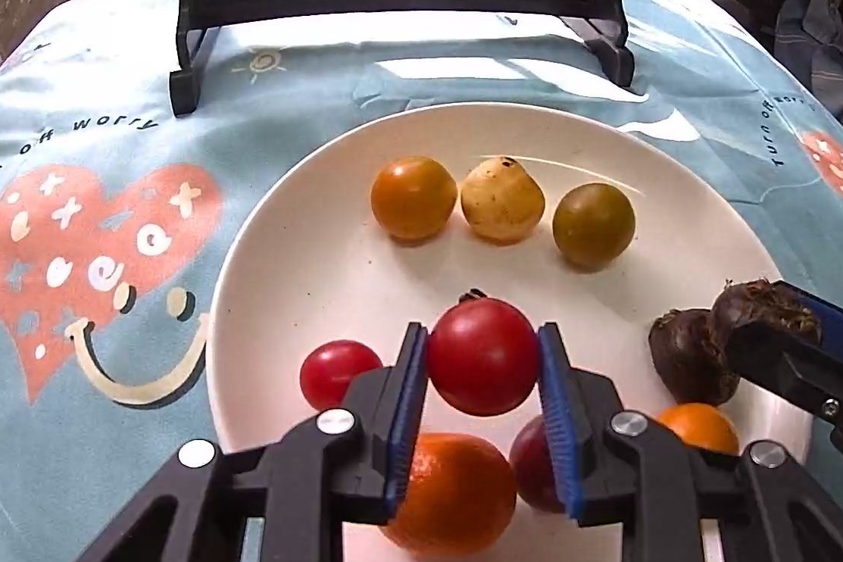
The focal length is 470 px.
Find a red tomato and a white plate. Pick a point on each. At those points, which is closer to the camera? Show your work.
Red tomato: pixel (482, 349), depth ≈ 10.8 cm
White plate: pixel (313, 270), depth ≈ 19.2 cm
Comparison: 10.8 < 19.2
Closer: red tomato
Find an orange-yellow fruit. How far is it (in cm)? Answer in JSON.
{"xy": [457, 510], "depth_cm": 10.9}
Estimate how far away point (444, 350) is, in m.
0.111
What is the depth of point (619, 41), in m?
0.367
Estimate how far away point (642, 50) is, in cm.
41.5
